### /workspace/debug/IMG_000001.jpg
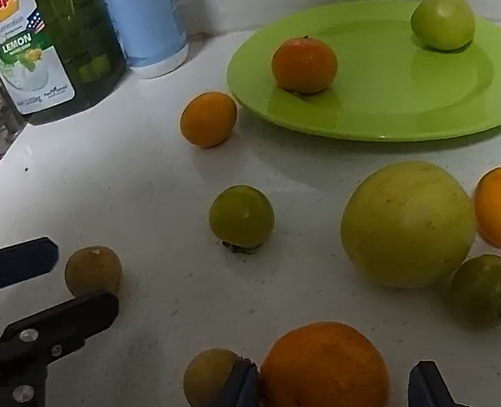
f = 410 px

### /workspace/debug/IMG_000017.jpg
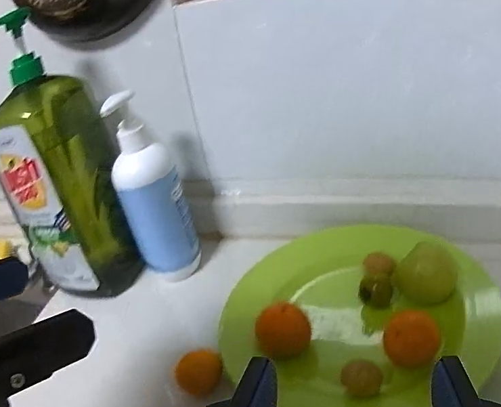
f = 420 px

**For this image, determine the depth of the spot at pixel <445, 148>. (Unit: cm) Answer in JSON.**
{"result_cm": 34.5}

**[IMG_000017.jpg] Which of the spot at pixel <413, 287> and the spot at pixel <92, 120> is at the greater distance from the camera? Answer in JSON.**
{"result": "spot at pixel <92, 120>"}

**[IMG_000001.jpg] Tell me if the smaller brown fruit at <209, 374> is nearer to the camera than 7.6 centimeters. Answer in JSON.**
{"result": false}

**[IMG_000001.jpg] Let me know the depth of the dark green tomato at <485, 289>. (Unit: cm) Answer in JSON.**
{"result_cm": 12.5}

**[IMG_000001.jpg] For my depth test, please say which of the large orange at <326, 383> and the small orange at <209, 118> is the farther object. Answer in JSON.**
{"result": "small orange"}

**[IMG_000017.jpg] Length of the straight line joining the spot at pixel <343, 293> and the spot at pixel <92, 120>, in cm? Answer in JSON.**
{"result_cm": 27.7}

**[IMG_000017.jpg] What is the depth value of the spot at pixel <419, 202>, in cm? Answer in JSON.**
{"result_cm": 36.5}

